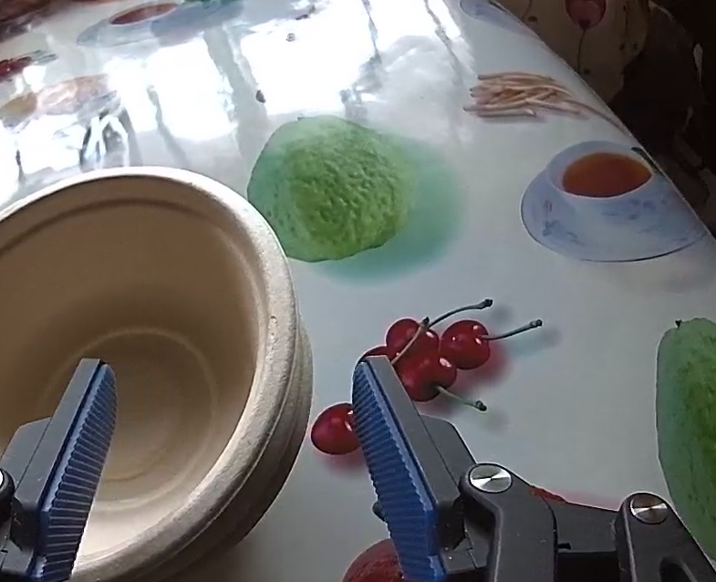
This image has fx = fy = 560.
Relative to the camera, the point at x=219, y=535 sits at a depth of 0.108 meters.
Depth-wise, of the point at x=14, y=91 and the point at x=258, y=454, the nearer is the point at x=258, y=454.
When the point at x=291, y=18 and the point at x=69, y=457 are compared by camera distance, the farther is the point at x=291, y=18.
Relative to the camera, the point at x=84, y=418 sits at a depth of 0.094 meters.
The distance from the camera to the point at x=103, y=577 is 0.095 meters.
